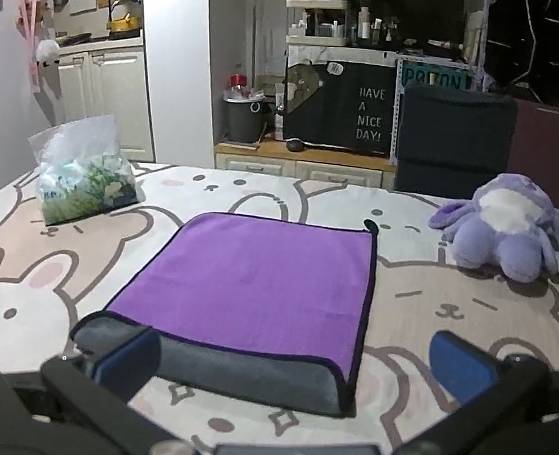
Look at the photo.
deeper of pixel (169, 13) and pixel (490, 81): pixel (169, 13)
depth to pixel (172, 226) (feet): 2.1
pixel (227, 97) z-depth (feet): 7.7
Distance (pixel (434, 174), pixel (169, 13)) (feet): 5.6
